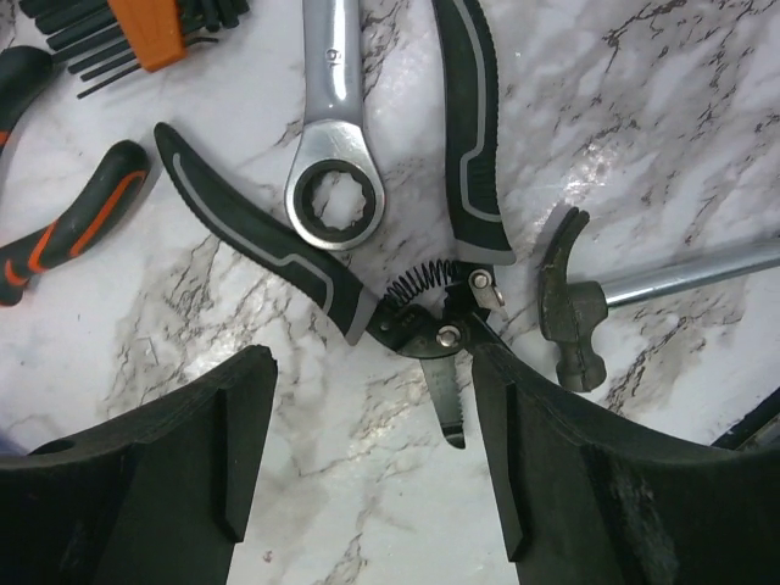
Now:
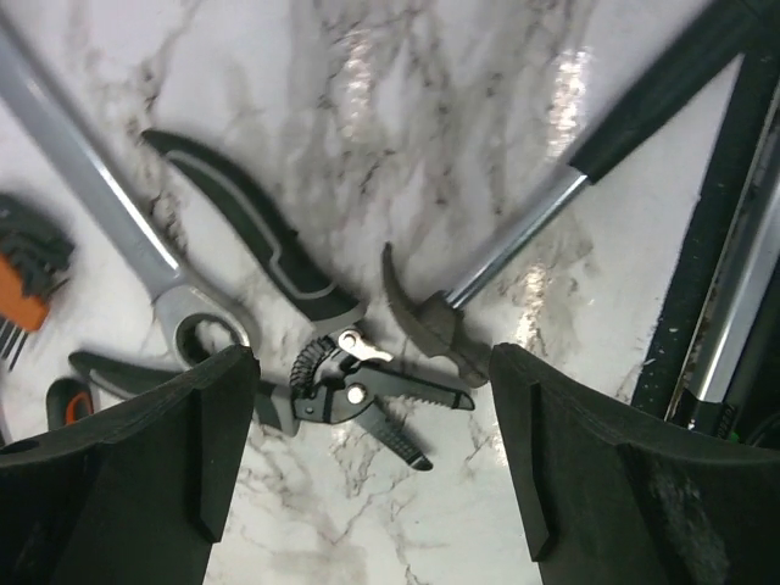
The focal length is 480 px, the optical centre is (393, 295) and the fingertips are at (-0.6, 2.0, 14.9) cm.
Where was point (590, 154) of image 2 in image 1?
out of view
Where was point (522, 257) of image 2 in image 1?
[677, 295]
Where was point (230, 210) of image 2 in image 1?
[463, 78]
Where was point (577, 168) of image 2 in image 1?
out of view
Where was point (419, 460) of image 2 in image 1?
[458, 435]
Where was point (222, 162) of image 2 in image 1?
[483, 26]
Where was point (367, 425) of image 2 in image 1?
[432, 374]
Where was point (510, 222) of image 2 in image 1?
[690, 257]
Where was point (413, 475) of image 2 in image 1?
[433, 447]
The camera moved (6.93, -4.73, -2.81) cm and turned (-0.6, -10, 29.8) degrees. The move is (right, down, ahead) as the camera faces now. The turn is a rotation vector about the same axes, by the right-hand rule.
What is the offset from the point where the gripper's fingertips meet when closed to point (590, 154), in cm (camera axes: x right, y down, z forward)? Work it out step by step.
In image 1: out of view, so can't triangulate
Estimated depth ≈ 16.1 cm
Right of the camera = (x - centre x) · depth / focal length = (590 - 393) · 16.1 / 480 = 6.6 cm
Down from the camera = (y - centre y) · depth / focal length = (154 - 295) · 16.1 / 480 = -4.7 cm
Offset = (right, down, depth) - fingertips = (6.6, -4.7, 16.1) - (-0.6, 2.0, 14.9) = (7.2, -6.7, 1.2) cm
Would closing now pinch that exact spot? no
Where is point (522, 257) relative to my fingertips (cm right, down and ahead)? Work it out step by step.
In image 1: (677, 295)
Lens distortion: small
Corrected for the turn = (677, 295) rotated by (0.6, 10, -29.8) degrees = (755, 107)
Shift in x = 755 - 522 = 233 px
Pixels from centre = 755 - 393 = 362 px
Depth = (focal length · move right - pixels from centre · move ahead) / shift = (480 · 6.93 - 362 · (-2.81)) / 233 = (3326.4 - (-1017.22)) / 233 = 4343.62 / 233 = 18.6 cm
Right of the camera = (x - centre x) · depth / focal length = (522 - 393) · 18.6 / 480 = 5.0 cm
Down from the camera = (y - centre y) · depth / focal length = (257 - 295) · 18.6 / 480 = -1.5 cm
Offset = (right, down, depth) - fingertips = (5.0, -1.5, 18.6) - (-0.6, 2.0, 14.9) = (5.6, -3.5, 3.7) cm
Would closing now pinch that exact spot? no
